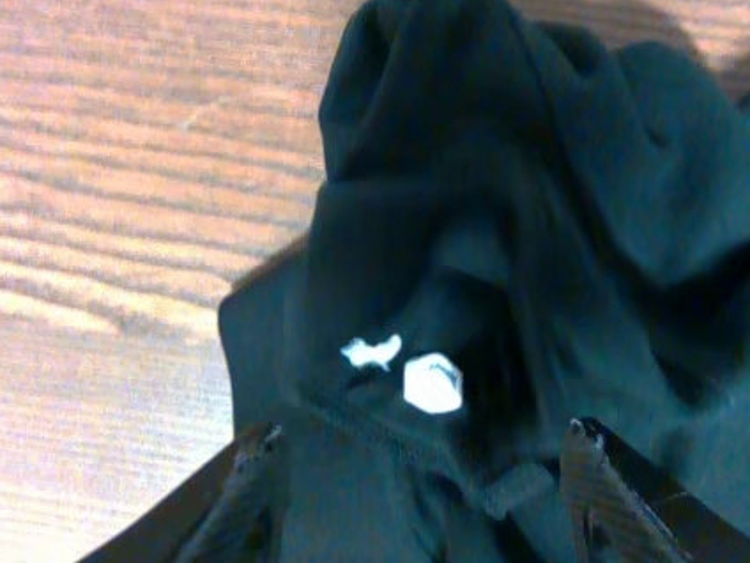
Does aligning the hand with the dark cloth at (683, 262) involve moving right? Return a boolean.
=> true
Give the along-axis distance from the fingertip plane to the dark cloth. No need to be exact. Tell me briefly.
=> Roughly 4 inches.
